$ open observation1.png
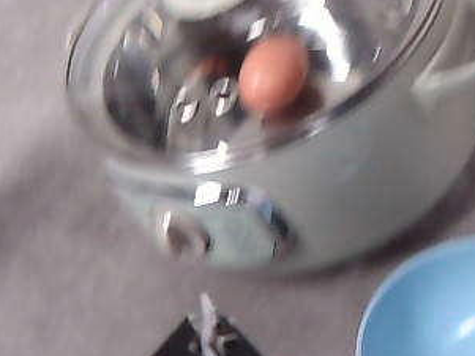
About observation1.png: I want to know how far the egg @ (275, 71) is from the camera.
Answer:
Roughly 46cm
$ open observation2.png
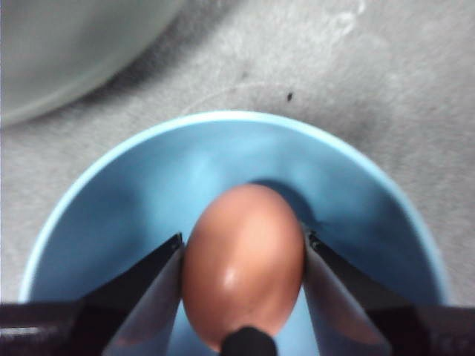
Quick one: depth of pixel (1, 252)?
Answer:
Roughly 16cm
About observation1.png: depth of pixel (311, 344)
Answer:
Roughly 43cm
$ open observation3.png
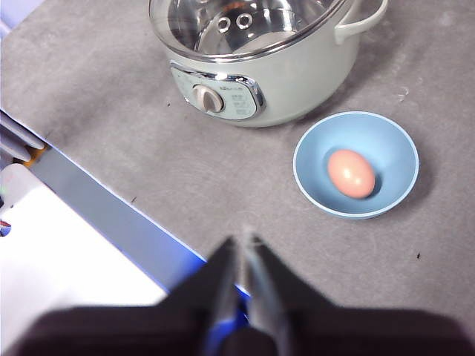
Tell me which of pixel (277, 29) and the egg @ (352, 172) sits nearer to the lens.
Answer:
The egg @ (352, 172)
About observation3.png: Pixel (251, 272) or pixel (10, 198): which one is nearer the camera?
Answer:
Pixel (251, 272)
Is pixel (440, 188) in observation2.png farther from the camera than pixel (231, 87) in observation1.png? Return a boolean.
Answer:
False
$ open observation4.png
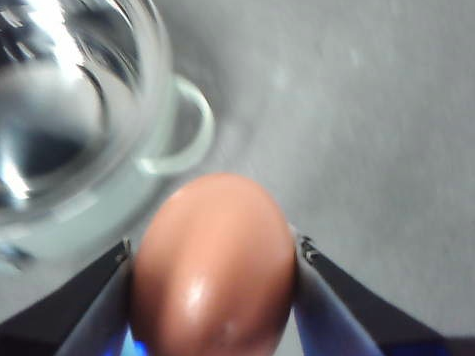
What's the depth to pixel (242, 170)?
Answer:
Roughly 43cm
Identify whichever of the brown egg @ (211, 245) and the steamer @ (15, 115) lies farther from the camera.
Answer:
The steamer
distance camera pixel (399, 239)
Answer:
Roughly 44cm
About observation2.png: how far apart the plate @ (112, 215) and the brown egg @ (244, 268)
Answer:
Roughly 5cm
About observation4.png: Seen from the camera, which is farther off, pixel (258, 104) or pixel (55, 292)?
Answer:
Pixel (258, 104)
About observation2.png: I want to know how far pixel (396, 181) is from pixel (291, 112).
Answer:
Roughly 6cm
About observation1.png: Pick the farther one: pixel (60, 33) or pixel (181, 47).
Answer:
Pixel (60, 33)
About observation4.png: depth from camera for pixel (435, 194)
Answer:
Roughly 45cm
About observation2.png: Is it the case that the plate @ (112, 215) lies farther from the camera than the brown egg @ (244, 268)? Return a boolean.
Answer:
True
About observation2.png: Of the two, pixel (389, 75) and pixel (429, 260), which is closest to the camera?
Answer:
Pixel (429, 260)
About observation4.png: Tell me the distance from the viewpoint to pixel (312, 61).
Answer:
Roughly 47cm
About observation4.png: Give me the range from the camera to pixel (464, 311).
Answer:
Roughly 43cm
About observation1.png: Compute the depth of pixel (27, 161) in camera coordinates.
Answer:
Roughly 65cm
